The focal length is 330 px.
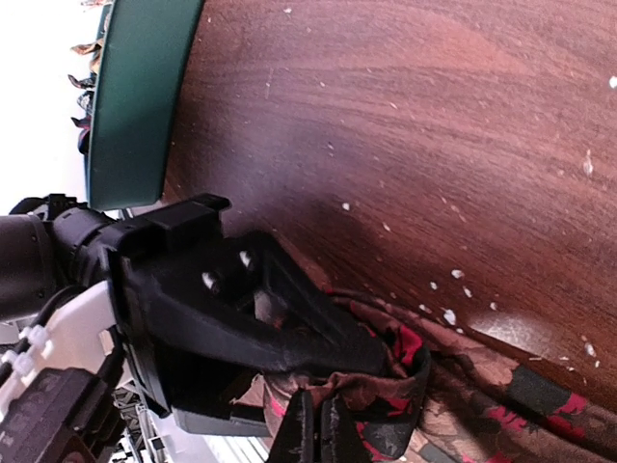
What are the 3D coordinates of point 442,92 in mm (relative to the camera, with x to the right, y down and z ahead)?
(44, -47, 99)

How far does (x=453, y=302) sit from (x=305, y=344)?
0.052 meters

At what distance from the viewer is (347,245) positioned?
0.452 feet

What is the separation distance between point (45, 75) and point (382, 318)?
2.275 ft

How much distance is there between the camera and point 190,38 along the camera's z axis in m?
0.255

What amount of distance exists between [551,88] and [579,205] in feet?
0.113

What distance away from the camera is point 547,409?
0.231ft

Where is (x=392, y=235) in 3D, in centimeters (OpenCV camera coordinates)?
(3.0, 0.2, 12.0)

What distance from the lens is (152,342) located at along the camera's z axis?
0.345ft

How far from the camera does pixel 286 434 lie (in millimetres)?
67

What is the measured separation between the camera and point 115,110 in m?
0.246

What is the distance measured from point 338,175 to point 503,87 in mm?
76

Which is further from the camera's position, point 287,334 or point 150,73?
point 150,73

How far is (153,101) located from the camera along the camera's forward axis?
26.8 centimetres

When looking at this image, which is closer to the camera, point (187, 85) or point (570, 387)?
point (570, 387)

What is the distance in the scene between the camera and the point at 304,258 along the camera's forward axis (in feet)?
0.525

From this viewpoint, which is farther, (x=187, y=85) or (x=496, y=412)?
(x=187, y=85)
